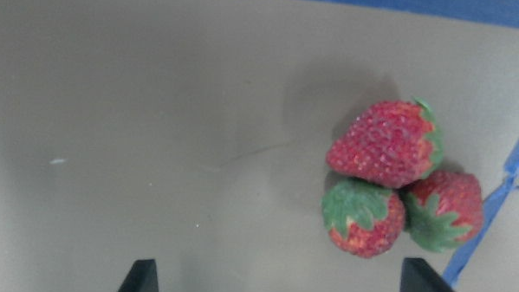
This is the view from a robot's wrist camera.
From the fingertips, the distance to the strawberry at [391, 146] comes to 2.5 inches.
